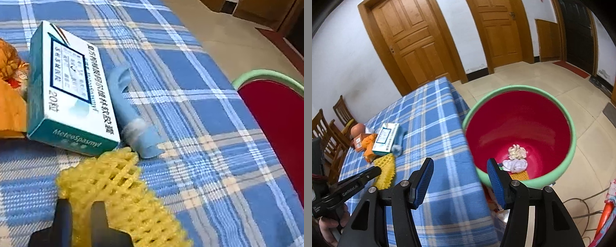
For this photo, is the spot at pixel <250, 62> or the spot at pixel <292, 45> closer to the camera?
Answer: Looks like the spot at pixel <250, 62>.
what is distance of the spot at pixel <258, 191> to the camera
Answer: I'd say 193 mm.
Tell me: the spot at pixel <217, 15> or the spot at pixel <83, 172>, which is nearer the camera?
Answer: The spot at pixel <83, 172> sits closer.
How far back from the lens is the spot at pixel <21, 167>?
Answer: 134 mm.
Depth estimate for the spot at pixel <105, 87>, please.
Answer: About 170 mm from the camera.
Please compute the straight-line distance between the spot at pixel <217, 15> and the spot at pixel <258, 191>.
Answer: The distance is about 2206 mm.
